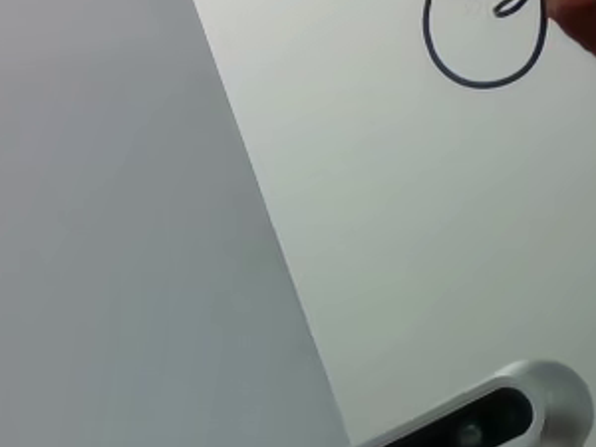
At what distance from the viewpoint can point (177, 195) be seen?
37.21 inches

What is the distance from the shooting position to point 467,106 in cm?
243.8

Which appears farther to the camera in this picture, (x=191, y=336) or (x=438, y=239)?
(x=438, y=239)

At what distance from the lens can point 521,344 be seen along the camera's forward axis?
2390 millimetres

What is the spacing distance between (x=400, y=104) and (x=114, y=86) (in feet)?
4.993

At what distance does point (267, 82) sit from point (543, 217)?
61.4 cm

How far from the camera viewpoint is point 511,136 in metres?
2.450

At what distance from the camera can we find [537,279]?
2.411 metres

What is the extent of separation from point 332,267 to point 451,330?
273mm

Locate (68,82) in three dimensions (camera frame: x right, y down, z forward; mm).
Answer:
(-177, -108, 939)

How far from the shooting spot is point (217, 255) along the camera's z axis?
0.944 meters

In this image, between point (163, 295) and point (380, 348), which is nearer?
point (163, 295)

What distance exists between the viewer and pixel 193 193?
950 mm

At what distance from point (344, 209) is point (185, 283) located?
5.072 ft

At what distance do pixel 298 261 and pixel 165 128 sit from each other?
5.017ft

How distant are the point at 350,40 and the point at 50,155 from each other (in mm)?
1568

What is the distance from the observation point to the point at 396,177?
96.18 inches

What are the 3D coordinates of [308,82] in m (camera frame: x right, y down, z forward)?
(0.021, -0.282, 2.453)

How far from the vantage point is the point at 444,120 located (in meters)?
2.429

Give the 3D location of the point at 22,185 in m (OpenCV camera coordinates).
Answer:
(-0.207, -0.028, 0.908)
